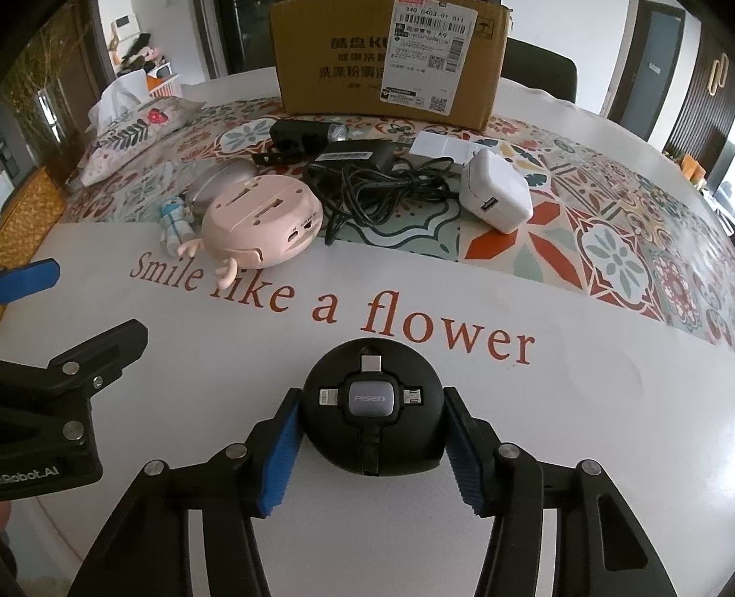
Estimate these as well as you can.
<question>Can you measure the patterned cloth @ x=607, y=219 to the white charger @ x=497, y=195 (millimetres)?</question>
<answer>About 151 millimetres.</answer>
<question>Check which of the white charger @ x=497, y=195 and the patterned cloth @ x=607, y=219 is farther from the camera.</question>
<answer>The patterned cloth.</answer>
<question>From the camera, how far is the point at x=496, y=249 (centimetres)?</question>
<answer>About 17.3 centimetres.</answer>
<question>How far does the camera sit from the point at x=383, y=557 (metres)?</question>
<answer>About 0.087 metres.</answer>
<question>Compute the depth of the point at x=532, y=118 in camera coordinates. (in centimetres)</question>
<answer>About 32.6 centimetres.</answer>
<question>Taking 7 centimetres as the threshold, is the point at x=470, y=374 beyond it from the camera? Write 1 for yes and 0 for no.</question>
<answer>1</answer>
